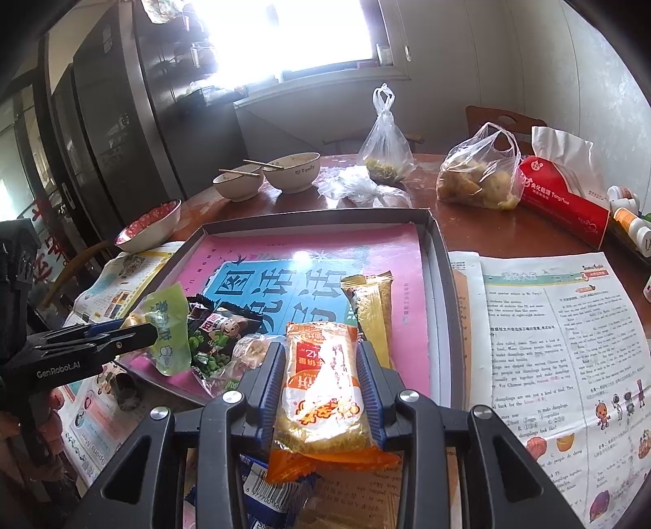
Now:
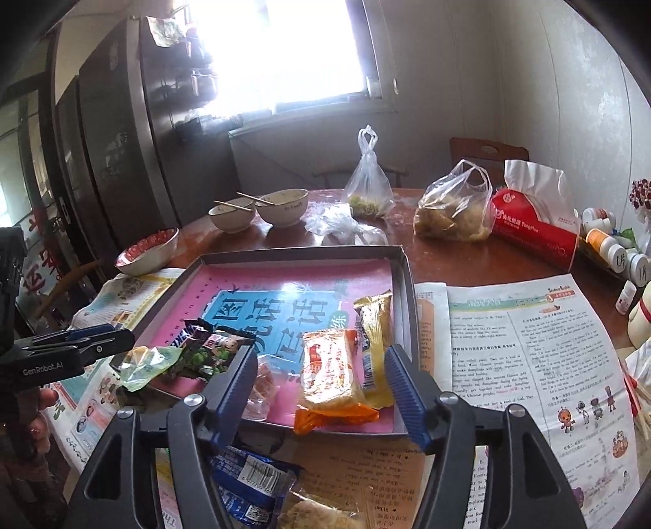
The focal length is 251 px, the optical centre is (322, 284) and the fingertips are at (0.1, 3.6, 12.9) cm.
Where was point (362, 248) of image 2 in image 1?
[385, 211]
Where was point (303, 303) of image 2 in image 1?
[318, 274]
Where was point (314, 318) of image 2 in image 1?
[331, 291]
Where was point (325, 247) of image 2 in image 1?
[342, 210]
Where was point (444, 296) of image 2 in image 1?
[477, 267]
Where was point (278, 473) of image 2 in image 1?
[290, 484]
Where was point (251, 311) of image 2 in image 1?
[258, 284]
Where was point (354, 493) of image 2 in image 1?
[379, 503]
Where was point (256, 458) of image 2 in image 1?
[262, 466]
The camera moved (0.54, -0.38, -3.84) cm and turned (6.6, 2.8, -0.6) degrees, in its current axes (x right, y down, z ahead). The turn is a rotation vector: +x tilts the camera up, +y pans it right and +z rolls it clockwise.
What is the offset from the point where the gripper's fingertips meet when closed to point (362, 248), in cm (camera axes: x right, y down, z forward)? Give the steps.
In image 1: (385, 211)
Lens distortion: small
Without the rotation = (385, 211) rotated by (-6.6, -2.8, 0.6) degrees = (371, 243)
Parallax in x = 371 − 362 = 9 px, too small to triangulate
Depth ≈ 30.6 cm
Right of the camera ≈ 5.0 cm
Down from the camera ≈ -4.5 cm
From the fingertips = (right, down, depth) − fingertips = (5.0, -4.5, 30.6) − (0.1, 3.6, 12.9) = (4.9, -8.1, 17.7) cm
Between the fingers? no
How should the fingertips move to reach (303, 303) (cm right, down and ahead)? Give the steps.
In image 1: (318, 274)
Lens distortion: small
Without the rotation = (318, 274) rotated by (-6.6, -2.8, 0.6) degrees = (306, 303)
Parallax in x = 306 − 303 = 3 px, too small to triangulate
Depth ≈ 27.9 cm
Right of the camera = (x − centre x) × depth / focal length = (303 − 322) × 27.9 / 251 = -2.1 cm
Down from the camera = (y − centre y) × depth / focal length = (303 − 284) × 27.9 / 251 = 2.1 cm
From the fingertips = (right, down, depth) − fingertips = (-2.1, 2.1, 27.9) − (0.1, 3.6, 12.9) = (-2.2, -1.5, 15.0) cm
Between the fingers? no
